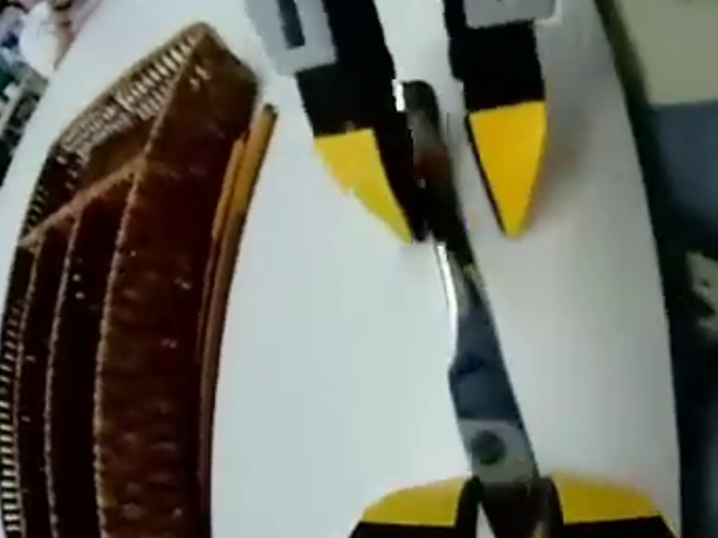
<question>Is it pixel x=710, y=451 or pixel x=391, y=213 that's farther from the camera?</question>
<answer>Pixel x=710, y=451.</answer>
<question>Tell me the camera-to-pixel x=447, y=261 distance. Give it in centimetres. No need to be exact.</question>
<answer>15 centimetres.</answer>
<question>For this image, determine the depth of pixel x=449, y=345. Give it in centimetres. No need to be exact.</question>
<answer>14 centimetres.</answer>
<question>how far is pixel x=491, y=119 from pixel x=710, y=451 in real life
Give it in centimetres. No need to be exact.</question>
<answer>30 centimetres.</answer>
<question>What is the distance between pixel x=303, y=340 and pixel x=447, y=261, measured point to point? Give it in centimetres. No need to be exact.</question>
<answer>6 centimetres.</answer>
